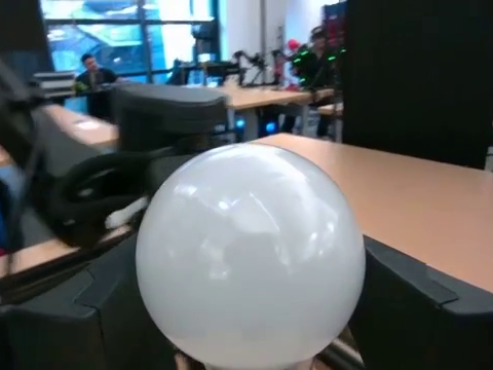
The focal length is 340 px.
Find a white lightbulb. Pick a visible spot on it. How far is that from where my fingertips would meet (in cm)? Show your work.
Where the fingertips would meet: at (256, 241), depth ≈ 10.9 cm
White lightbulb: at (251, 247), depth ≈ 7.0 cm
Forward = object depth - fingertip depth = 7.0 - 10.9 = -3.9 cm
Right of the fingertips ≈ -0.5 cm
Down from the fingertips ≈ -0.5 cm
Distance = √(forward² + right² + down²) = √((-3.9)² + (-0.5)² + (-0.5)²) = 4.0 cm
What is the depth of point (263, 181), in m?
0.078
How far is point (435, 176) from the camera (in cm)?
86.1
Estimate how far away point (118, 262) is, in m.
0.079
